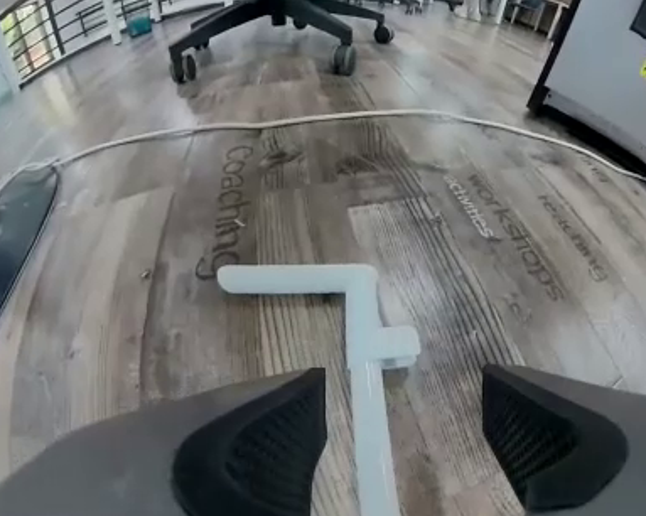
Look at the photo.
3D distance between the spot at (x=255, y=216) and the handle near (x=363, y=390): 7.6 inches
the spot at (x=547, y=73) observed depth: 11.0 inches
